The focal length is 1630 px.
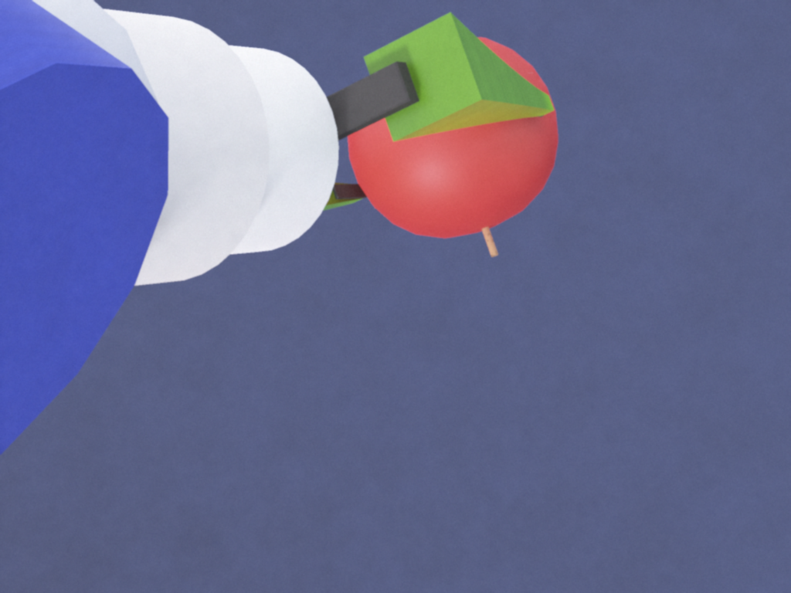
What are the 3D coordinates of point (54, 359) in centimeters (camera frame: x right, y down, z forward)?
(-7.1, 1.3, 33.7)

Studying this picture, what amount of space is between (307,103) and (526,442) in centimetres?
116.9

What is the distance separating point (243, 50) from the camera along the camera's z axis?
43.3cm

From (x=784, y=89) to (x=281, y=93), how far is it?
1.419 meters

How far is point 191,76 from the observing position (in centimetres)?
38.2

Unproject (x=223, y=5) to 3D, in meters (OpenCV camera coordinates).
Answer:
(-0.192, -0.325, 1.822)

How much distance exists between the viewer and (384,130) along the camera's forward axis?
0.534 m

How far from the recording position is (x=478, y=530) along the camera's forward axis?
1.536 meters

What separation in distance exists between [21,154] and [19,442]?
4.415 feet

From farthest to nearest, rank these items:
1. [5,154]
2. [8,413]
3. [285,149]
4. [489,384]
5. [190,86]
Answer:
[489,384] → [285,149] → [190,86] → [8,413] → [5,154]

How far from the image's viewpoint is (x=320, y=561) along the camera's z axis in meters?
1.524

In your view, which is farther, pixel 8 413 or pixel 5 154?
pixel 8 413

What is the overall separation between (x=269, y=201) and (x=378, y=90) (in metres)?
0.046

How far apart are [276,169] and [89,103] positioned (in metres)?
0.128

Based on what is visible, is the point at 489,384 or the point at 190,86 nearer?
the point at 190,86

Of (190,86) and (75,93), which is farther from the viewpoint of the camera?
(190,86)

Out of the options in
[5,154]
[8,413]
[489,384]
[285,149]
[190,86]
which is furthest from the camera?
[489,384]

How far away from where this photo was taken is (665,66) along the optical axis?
177.5cm

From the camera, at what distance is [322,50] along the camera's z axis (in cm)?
179.2

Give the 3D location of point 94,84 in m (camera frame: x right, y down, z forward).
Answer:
(-0.053, -0.038, 0.289)

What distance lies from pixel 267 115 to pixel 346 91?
0.037 m

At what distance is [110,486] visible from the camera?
1.562m

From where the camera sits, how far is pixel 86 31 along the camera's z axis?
0.347m
